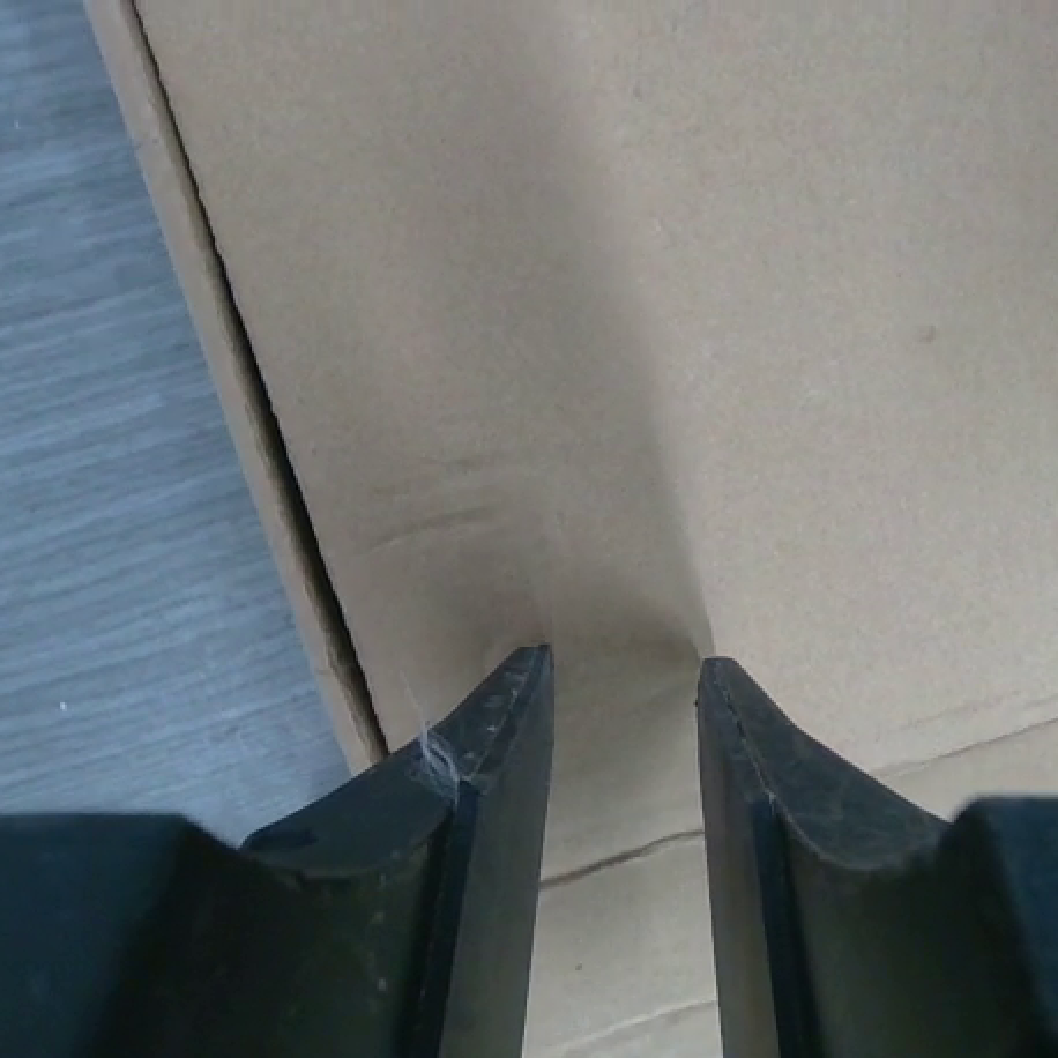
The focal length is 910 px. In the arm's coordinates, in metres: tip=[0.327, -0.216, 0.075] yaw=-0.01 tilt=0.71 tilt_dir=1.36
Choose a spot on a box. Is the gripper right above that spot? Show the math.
Box: at (897, 356)
Where the gripper would land: (609, 649)
Gap right in the picture ~ 0.049 m
Gap up in the picture ~ 0.050 m
Picture right, in the arm's axes = (cos(yaw), sin(yaw)) = (cos(-0.01), sin(-0.01)) = (1.000, -0.010)
Picture up, in the arm's axes = (-sin(yaw), cos(yaw)) = (0.010, 1.000)
Move = gap right * picture right + gap up * picture up = 0.049 * (1.000, -0.010) + 0.050 * (0.010, 1.000) = (0.050, 0.050) m
Goal = tip + move = (0.327, -0.216) + (0.050, 0.050) = (0.377, -0.166) m
Distance to move = sqrt(0.050**2 + 0.050**2) = 0.071 m
Lined up (within 0.02 m)? 0.071 >= 0.02, so no
